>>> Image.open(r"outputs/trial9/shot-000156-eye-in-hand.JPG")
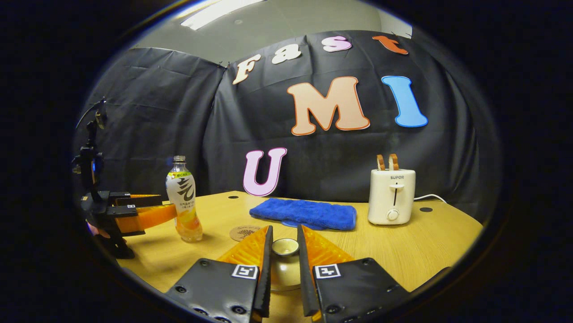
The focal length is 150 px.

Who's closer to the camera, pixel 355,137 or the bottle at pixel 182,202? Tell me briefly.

It looks like the bottle at pixel 182,202 is nearer.

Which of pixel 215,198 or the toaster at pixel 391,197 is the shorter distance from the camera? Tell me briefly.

Looks like the toaster at pixel 391,197.

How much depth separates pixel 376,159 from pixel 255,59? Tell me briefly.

Something like 31 centimetres.

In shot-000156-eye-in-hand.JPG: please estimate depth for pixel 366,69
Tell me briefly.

About 49 centimetres from the camera.

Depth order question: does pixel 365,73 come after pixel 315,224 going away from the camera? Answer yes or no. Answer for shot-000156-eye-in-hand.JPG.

yes

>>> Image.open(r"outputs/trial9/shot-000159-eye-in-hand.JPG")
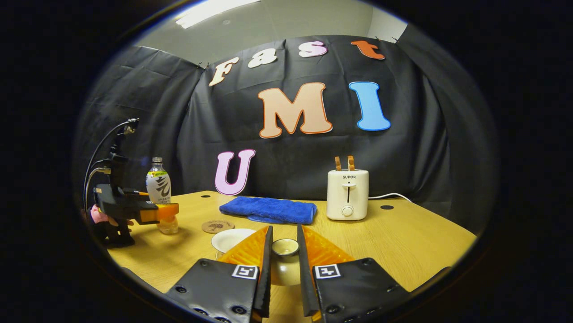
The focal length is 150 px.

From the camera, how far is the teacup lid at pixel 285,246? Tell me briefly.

Close to 11 centimetres.

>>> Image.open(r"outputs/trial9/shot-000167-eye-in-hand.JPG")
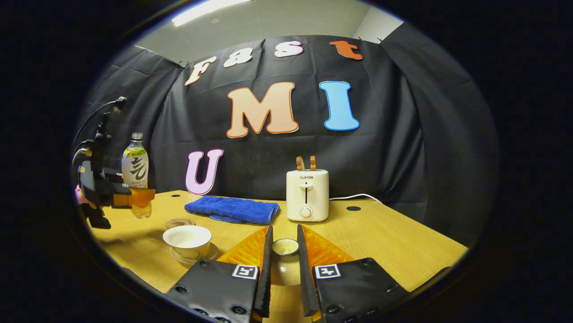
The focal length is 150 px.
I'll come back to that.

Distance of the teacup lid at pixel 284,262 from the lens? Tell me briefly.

Looks like 9 centimetres.

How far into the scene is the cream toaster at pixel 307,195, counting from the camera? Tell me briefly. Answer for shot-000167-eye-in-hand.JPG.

Its depth is about 39 centimetres.

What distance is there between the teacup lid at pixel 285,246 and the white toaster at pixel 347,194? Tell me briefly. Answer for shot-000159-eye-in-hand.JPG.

32 centimetres

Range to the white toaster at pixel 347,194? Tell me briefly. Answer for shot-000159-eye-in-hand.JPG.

Depth: 38 centimetres.

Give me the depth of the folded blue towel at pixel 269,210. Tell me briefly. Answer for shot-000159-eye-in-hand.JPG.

About 45 centimetres.

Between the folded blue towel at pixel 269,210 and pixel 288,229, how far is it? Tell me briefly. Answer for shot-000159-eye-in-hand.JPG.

It comes to 11 centimetres.

